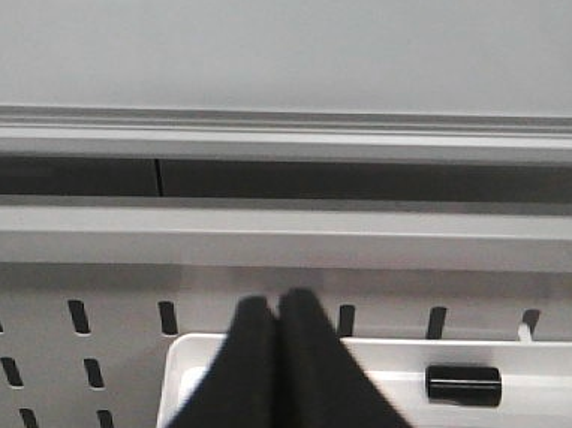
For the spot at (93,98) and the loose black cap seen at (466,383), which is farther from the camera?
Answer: loose black cap seen at (466,383)
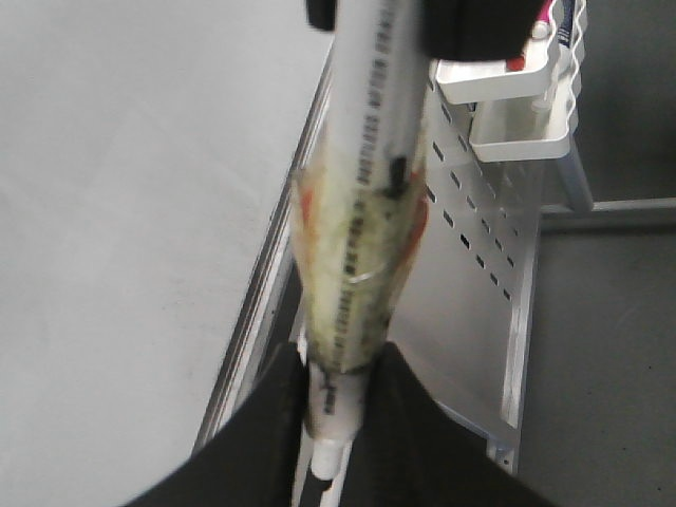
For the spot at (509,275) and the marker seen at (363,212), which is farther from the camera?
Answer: spot at (509,275)
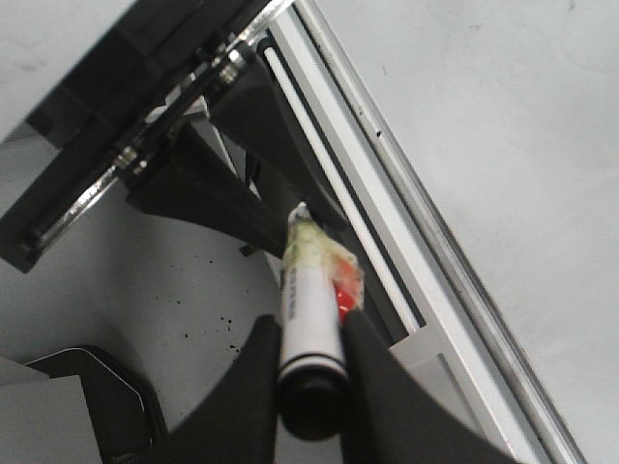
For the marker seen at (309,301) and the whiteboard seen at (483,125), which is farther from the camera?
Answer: whiteboard
